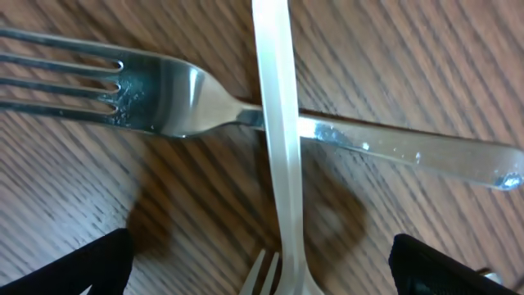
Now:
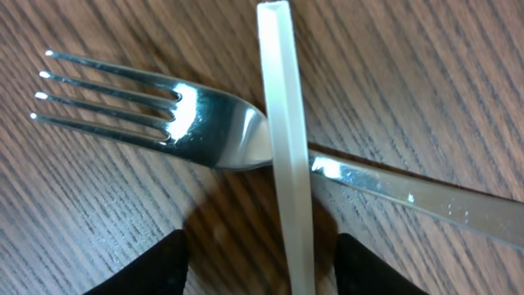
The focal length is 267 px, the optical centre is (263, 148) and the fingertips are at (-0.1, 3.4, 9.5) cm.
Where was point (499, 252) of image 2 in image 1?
[450, 187]
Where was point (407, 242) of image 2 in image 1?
[367, 188]
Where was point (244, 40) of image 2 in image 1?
[184, 1]
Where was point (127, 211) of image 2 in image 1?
[86, 192]
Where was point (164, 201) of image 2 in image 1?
[123, 177]
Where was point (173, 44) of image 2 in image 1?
[107, 10]
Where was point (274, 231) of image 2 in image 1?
[239, 193]
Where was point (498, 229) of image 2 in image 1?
[446, 165]
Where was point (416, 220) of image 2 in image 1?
[374, 166]
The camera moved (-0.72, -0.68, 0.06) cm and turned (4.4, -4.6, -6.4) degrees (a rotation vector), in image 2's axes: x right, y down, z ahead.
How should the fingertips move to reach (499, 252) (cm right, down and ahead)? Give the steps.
Same point in image 1: (450, 187)
Lens distortion: small
Corrected for the turn = (450, 187) rotated by (-4.4, 4.6, 6.4) degrees = (480, 235)
Parallax in x = 480 − 499 = -19 px
Pixels from centre = 480 − 263 = 217 px
Depth = (focal length × move right − pixels from centre × move ahead) / parallax = (267 × (-0.72) − 217 × 0.06) / (-19) = (-192.24 − 13.02) / (-19) = -205.26 / (-19) = 10.8 cm
Right of the camera ≈ 9.7 cm
Down from the camera ≈ 4.3 cm
From the fingertips = (right, down, depth) − fingertips = (9.7, 4.3, 10.8) − (-0.1, 3.4, 9.5) = (9.8, 0.9, 1.3) cm
Is that point where the fingertips would close? no
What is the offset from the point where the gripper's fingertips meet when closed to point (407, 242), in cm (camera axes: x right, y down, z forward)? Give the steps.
Same point in image 1: (367, 188)
Lens distortion: small
Corrected for the turn = (367, 188) rotated by (-4.4, 4.6, 6.4) degrees = (388, 224)
Parallax in x = 388 − 407 = -19 px
Pixels from centre = 388 − 263 = 125 px
Depth = (focal length × move right − pixels from centre × move ahead) / parallax = (267 × (-0.72) − 125 × 0.06) / (-19) = (-192.24 − 7.5) / (-19) = -199.74 / (-19) = 10.5 cm
Right of the camera = (x − centre x) × depth / focal length = (407 − 263) × 10.5 / 267 = 5.7 cm
Down from the camera = (y − centre y) × depth / focal length = (242 − 148) × 10.5 / 267 = 3.7 cm
From the fingertips = (right, down, depth) − fingertips = (5.7, 3.7, 10.5) − (-0.1, 3.4, 9.5) = (5.8, 0.3, 1.0) cm
Is that point where the fingertips would close? no
